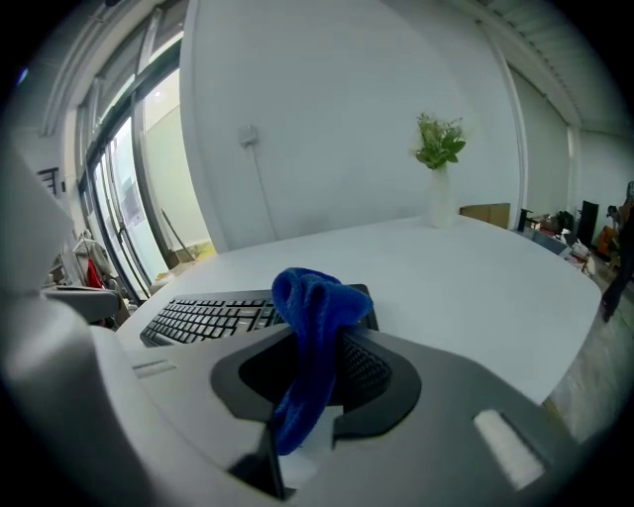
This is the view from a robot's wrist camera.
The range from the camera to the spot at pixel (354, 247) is 40 cm.
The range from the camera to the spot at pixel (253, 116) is 51 cm.
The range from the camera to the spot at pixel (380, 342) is 7 cm.
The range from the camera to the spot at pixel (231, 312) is 20 cm.
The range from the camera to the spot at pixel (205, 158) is 58 cm.
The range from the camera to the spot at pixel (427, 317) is 15 cm.
